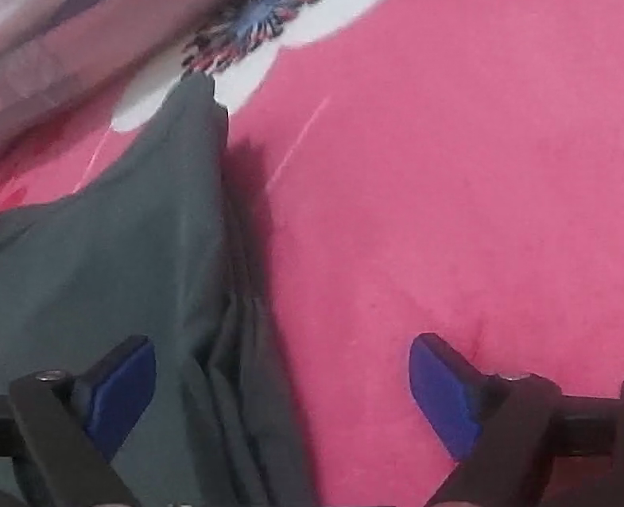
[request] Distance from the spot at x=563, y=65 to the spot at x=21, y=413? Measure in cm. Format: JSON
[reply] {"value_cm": 20.5}
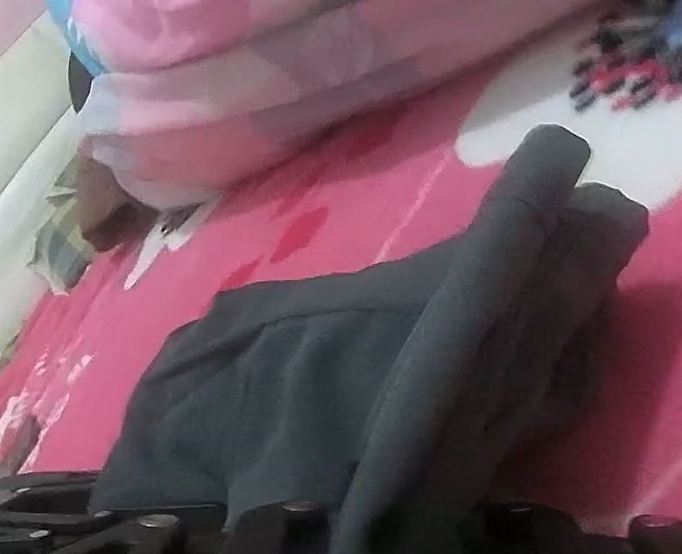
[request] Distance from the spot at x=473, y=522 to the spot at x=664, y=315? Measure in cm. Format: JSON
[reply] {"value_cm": 8.7}
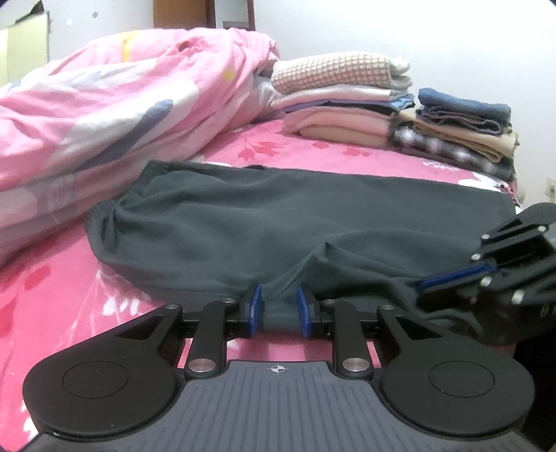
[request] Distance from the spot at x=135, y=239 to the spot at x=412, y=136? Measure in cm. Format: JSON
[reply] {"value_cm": 48.2}
